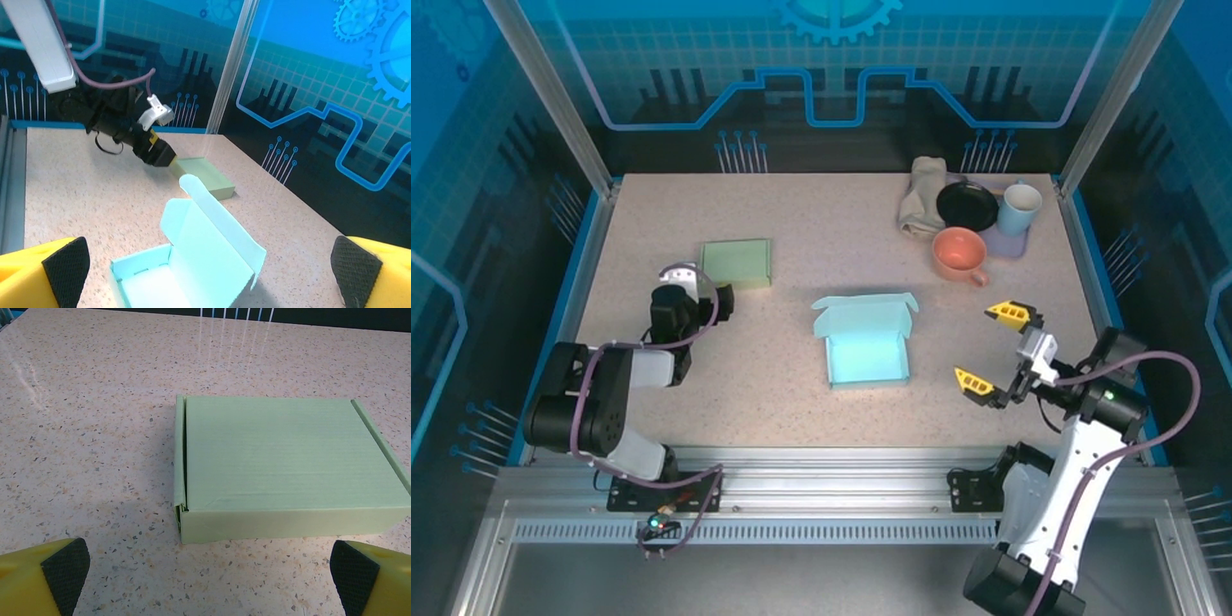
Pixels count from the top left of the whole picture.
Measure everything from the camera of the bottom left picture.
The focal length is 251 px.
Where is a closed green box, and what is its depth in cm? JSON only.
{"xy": [282, 468], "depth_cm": 16.0}
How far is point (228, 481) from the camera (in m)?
0.151
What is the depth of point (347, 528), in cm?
16.8
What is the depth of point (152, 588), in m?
0.149
